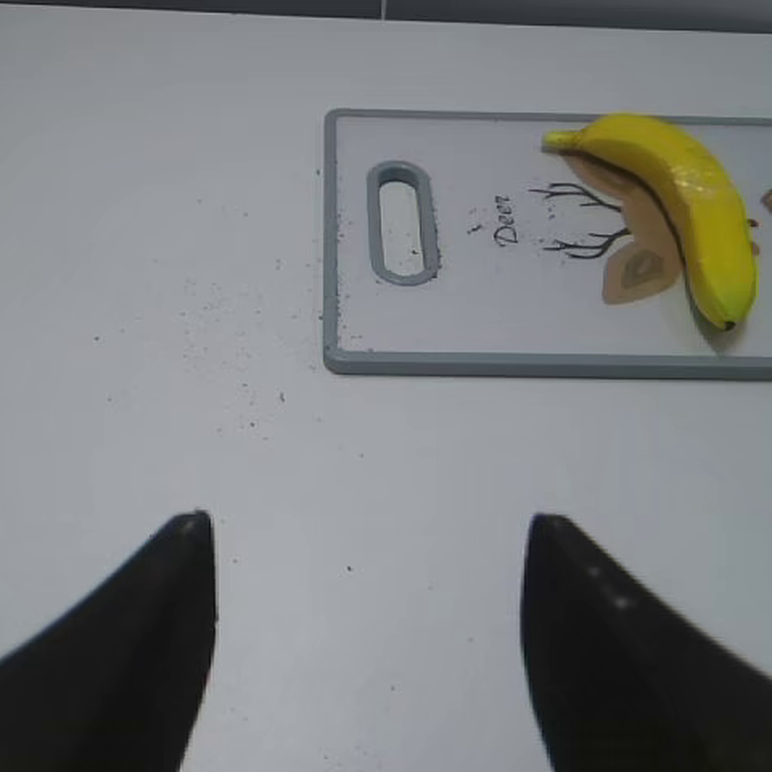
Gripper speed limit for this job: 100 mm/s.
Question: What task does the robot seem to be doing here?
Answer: It seems to be reaching to pick up the banana from the cutting board, or to have just placed it there.

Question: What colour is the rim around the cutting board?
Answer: The rim around the cutting board is grey.

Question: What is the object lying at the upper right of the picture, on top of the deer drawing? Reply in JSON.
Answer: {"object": "banana"}

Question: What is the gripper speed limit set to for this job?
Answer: 100 mm/s

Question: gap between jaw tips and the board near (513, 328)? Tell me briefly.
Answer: Straight-line range from the fingertips to the board near (513, 328): 32.4cm.

